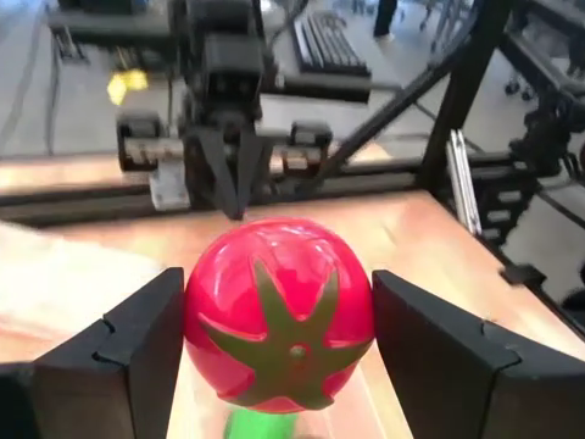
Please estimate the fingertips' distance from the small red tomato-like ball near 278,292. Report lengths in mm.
17
